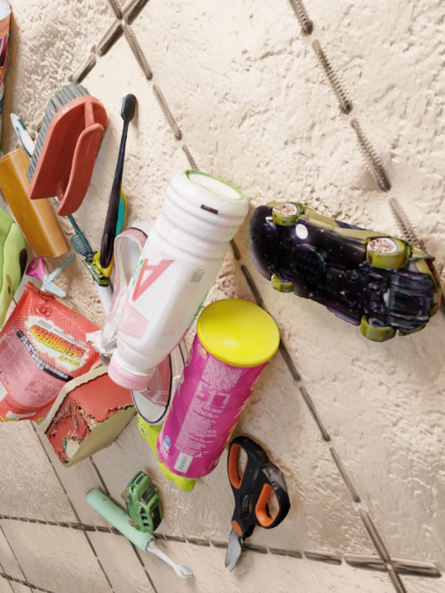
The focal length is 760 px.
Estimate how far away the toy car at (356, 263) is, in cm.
54.1
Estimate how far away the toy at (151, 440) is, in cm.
87.7
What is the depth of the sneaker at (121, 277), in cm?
77.9
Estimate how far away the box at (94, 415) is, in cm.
94.9
